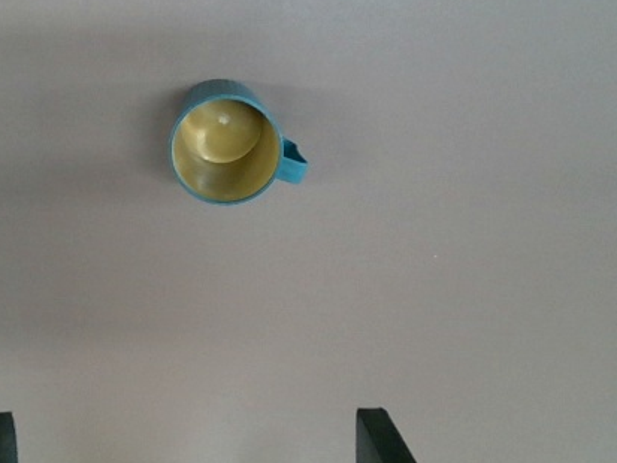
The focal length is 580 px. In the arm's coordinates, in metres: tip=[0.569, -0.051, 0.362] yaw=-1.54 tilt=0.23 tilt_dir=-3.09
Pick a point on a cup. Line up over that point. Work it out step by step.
Cup: pixel (229, 148)
Spot straight below the gripper: (205, 136)
Error right in the picture ~ 0.020 m
Error up in the picture ~ -0.011 m
Picture right, in the arm's axes = (cos(yaw), sin(yaw)) = (cos(-1.54), sin(-1.54)) = (0.031, -1.000)
Picture up, in the arm's axes = (-sin(yaw), cos(yaw)) = (1.000, 0.031)
Move = error right * picture right + error up * picture up = 0.020 * (0.031, -1.000) + (-0.011) * (1.000, 0.031) = (-0.010, -0.020) m
Goal = tip + move = (0.569, -0.051) + (-0.010, -0.020) = (0.559, -0.071) m
Length of the move = sqrt((-0.010)**2 + (-0.020)**2) = 0.022 m
Lined up to begin with (within 0.02 m)? 0.022 >= 0.02, so no
